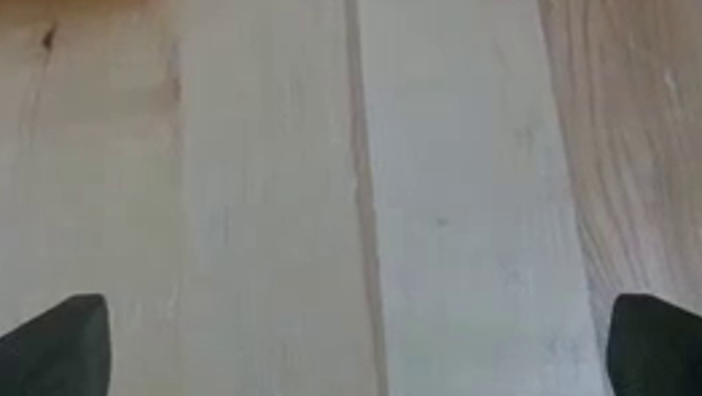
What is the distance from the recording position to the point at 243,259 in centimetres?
19.2

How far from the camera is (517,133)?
203 mm

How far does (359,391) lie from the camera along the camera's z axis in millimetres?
182

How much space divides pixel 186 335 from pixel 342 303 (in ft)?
0.112

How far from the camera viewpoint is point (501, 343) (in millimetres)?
186

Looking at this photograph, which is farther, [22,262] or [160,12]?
[160,12]

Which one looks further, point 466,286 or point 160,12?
point 160,12

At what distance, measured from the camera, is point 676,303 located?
0.622ft

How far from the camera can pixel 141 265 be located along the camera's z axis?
19.1 centimetres

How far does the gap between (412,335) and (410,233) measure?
2.3cm

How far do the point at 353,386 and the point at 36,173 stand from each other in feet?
0.288

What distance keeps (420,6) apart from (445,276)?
0.224 ft

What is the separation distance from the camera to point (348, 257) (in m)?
0.192

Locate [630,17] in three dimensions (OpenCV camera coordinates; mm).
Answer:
(66, -43, 214)

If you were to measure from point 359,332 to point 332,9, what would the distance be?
8.0 cm

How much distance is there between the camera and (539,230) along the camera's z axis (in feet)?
0.640

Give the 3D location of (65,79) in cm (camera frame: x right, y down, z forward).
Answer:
(-7.0, -2.9, 20.8)

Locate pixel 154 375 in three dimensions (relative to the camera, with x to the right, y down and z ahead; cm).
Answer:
(-4.2, 3.7, 18.3)

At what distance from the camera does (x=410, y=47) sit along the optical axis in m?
0.212

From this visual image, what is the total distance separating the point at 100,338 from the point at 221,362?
0.087 m
